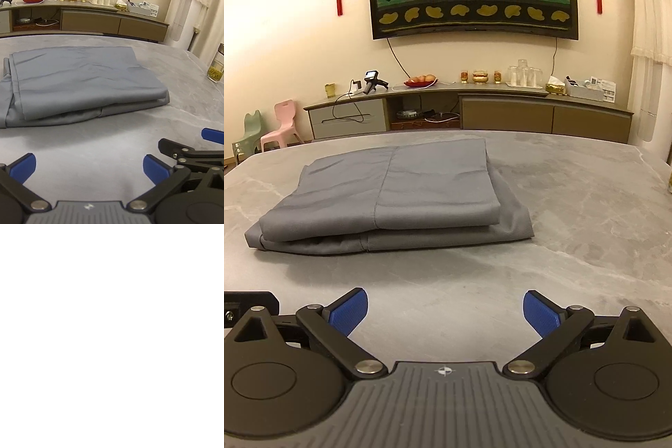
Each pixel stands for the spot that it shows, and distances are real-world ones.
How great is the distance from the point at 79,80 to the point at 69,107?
0.214 feet

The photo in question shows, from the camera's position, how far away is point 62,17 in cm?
131.8

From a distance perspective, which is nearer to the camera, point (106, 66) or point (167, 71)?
point (106, 66)

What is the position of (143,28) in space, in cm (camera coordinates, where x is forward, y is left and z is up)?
(163.3, -36.2, 88.9)

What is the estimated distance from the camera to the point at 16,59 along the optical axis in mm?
310

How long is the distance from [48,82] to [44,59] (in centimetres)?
8.8

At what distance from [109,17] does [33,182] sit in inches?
64.03

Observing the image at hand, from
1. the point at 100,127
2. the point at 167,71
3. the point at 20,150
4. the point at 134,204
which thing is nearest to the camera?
the point at 134,204

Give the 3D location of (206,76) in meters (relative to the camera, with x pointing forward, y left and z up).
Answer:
(0.595, -0.387, 0.146)

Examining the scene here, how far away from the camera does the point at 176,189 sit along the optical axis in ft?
0.248

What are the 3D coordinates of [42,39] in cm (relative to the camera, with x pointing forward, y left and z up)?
(50.5, 23.4, 25.7)

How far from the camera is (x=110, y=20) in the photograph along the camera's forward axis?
4.851 ft

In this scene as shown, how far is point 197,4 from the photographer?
4.746ft

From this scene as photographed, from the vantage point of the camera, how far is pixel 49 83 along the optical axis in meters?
0.263

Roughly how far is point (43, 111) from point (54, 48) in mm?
198

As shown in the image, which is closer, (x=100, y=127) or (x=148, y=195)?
(x=148, y=195)

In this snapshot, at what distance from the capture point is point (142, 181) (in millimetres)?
222

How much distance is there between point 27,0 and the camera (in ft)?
4.016

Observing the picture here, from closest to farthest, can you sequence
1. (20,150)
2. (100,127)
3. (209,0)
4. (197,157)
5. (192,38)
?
(197,157)
(20,150)
(100,127)
(209,0)
(192,38)

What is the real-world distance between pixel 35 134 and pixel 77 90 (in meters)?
0.094

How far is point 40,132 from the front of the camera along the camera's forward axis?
24.2 cm

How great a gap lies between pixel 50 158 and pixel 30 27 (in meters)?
1.557

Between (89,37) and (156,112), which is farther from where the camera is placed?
(89,37)
